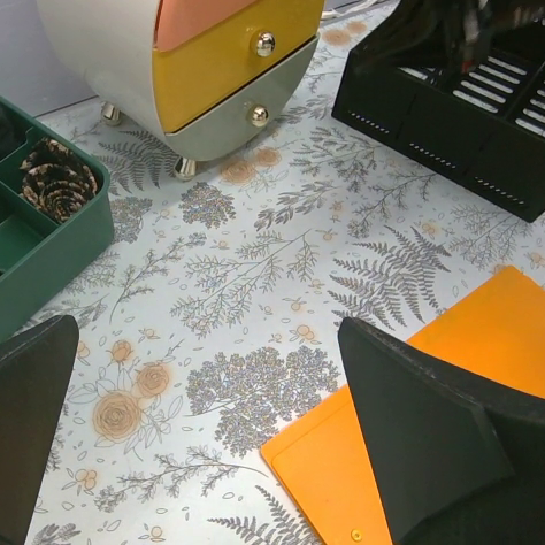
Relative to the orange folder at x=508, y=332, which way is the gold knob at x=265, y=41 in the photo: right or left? left
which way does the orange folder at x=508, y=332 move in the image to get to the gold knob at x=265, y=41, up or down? up
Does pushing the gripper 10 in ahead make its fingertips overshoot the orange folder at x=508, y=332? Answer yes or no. yes
